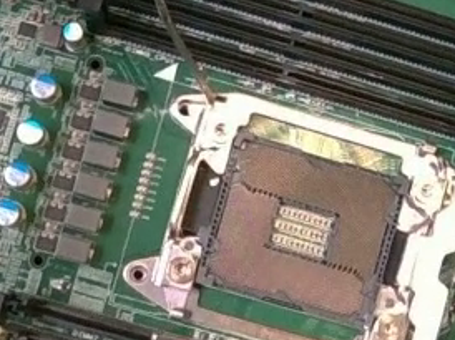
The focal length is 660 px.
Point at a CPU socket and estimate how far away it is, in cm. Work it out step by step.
Location: (301, 224)
Edge pixels: (177, 198), (440, 269)
Span in pixels = √((440 − 177)² + (269 − 198)²) = 272 px
Actual span ≈ 8.7 cm
Distance from the camera = focal length × actual span ÷ span in pixels = 660 × 8.7 ÷ 272 = 21.1 cm
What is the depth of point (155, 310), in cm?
21.3
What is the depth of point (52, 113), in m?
0.213
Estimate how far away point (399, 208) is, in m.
0.214
